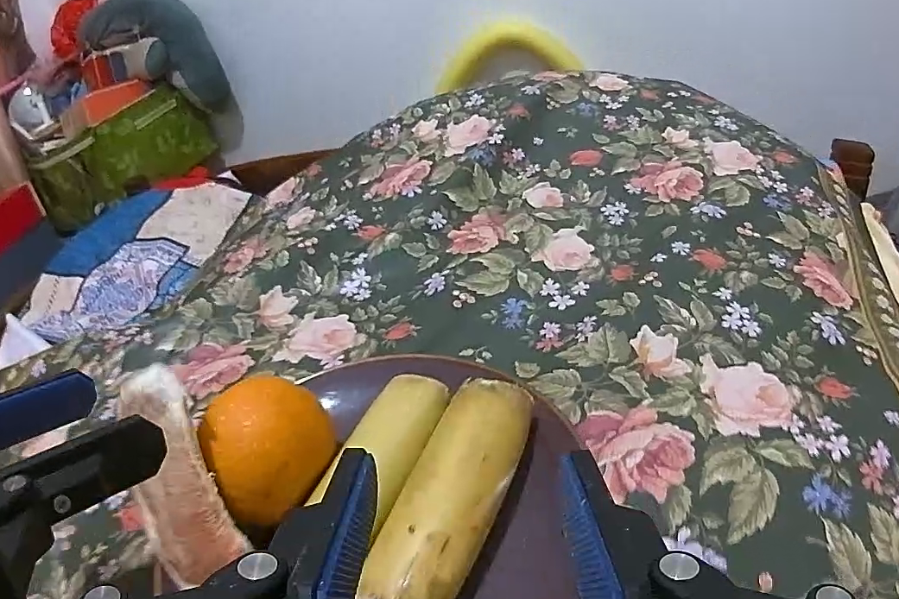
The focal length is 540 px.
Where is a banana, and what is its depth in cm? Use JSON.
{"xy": [427, 545], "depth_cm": 17.4}
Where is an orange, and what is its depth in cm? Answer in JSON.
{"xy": [264, 432], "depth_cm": 20.0}
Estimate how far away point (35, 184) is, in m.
1.27
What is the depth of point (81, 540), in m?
0.22
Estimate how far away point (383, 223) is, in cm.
42.3
